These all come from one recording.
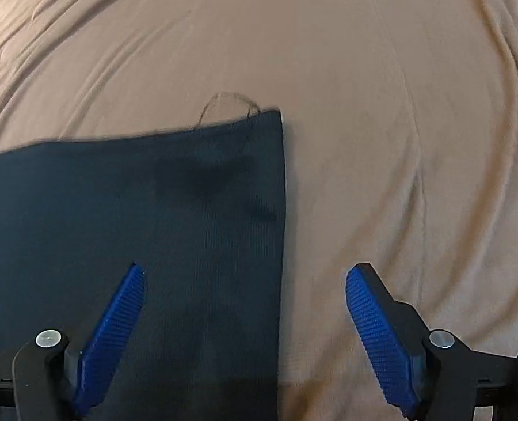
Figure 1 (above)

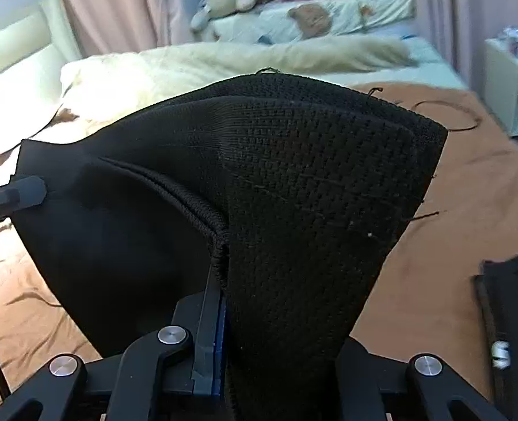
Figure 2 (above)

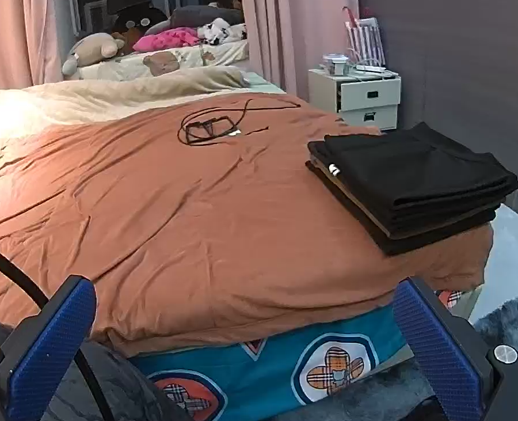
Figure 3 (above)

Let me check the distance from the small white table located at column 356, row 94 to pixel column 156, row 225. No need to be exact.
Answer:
around 1543 mm
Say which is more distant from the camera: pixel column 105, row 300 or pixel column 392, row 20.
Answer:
pixel column 392, row 20
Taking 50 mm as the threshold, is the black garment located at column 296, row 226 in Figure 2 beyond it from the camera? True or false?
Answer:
true
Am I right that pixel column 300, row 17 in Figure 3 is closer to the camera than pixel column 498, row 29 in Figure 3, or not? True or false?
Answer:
false
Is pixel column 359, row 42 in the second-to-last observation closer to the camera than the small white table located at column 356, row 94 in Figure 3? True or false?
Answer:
true
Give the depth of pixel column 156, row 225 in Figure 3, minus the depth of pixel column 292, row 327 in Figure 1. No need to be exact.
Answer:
476 mm
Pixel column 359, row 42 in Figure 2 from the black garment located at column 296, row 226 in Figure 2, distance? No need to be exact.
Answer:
around 1270 mm
